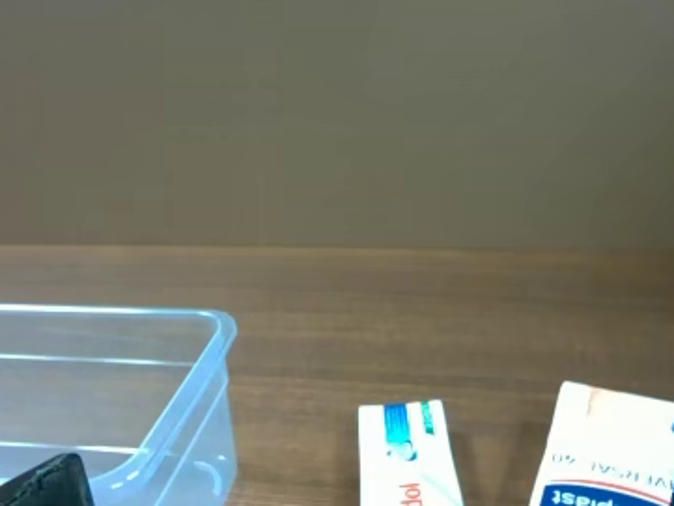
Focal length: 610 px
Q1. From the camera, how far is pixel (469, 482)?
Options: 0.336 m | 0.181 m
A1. 0.336 m

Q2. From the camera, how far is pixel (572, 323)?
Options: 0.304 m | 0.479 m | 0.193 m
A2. 0.479 m

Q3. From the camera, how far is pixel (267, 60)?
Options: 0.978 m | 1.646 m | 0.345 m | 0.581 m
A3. 0.581 m

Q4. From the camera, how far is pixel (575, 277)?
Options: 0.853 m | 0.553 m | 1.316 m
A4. 0.553 m

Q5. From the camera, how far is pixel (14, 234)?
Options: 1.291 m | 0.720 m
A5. 0.720 m

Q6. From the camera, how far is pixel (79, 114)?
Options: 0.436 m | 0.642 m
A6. 0.642 m

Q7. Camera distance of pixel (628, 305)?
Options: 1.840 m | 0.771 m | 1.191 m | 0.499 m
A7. 0.499 m

